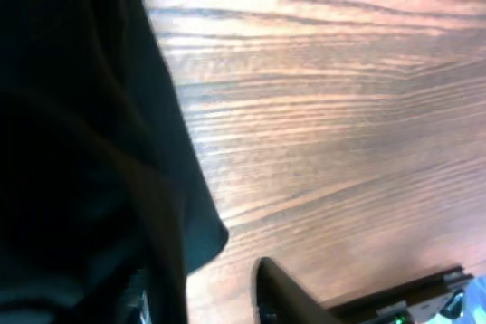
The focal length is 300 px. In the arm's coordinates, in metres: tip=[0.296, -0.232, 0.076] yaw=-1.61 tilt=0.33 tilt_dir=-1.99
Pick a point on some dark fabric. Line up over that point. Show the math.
Dark fabric: at (61, 194)
Where the gripper would land: (157, 152)
Error right in the picture: about -0.051 m
Error up in the picture: about -0.017 m
Picture right, in the arm's axes = (cos(yaw), sin(yaw)) = (cos(-1.61), sin(-1.61)) = (-0.039, -0.999)
Picture up, in the arm's axes = (-sin(yaw), cos(yaw)) = (0.999, -0.039)
Move = error right * picture right + error up * picture up = -0.051 * (-0.039, -0.999) + (-0.017) * (0.999, -0.039) = (-0.015, 0.052) m
New position = tip + move = (0.296, -0.232) + (-0.015, 0.052) = (0.281, -0.180) m
Length of the move = sqrt((-0.015)^2 + 0.052^2) = 0.054 m
Lined up before the move (within 0.02 m)? 0.054 >= 0.02, so no
